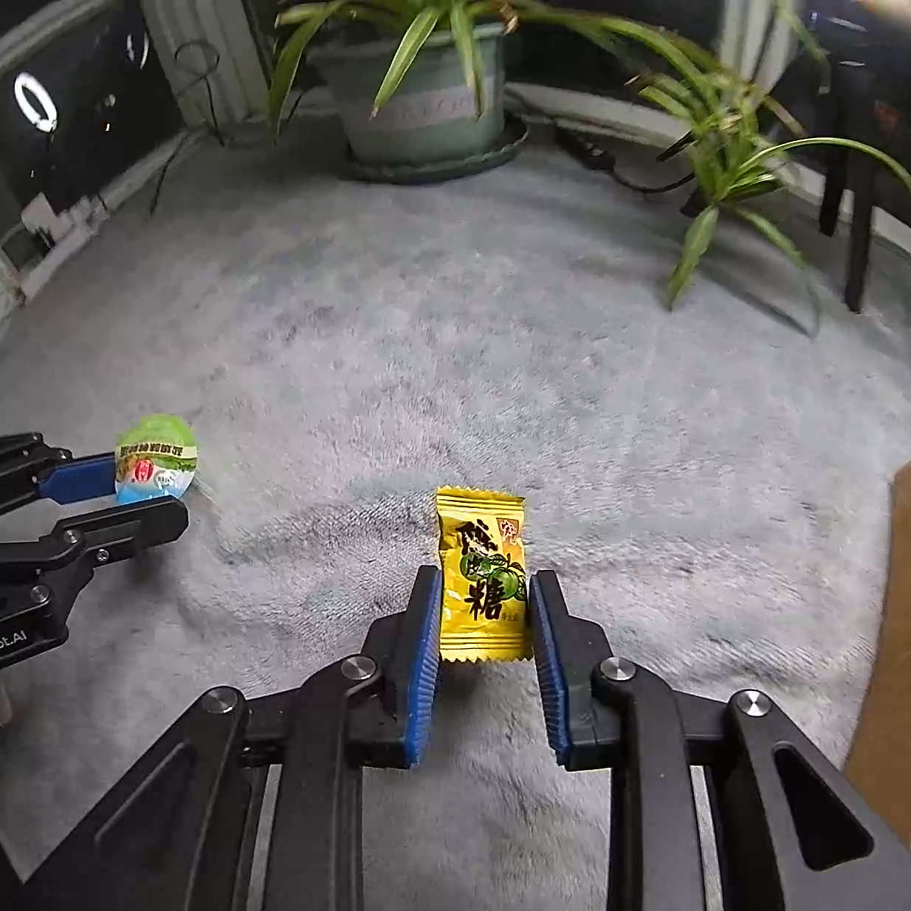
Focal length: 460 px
**Question:** open gripper how much for the yellow candy packet at (483, 580)? I need it in centimetres. A rough figure will do.
**Answer:** 2

**Question:** Tell me how far into the scene the yellow candy packet at (483, 580) sits, measured from the camera. I need it in centimetres. A rough figure will do.
**Answer:** 12

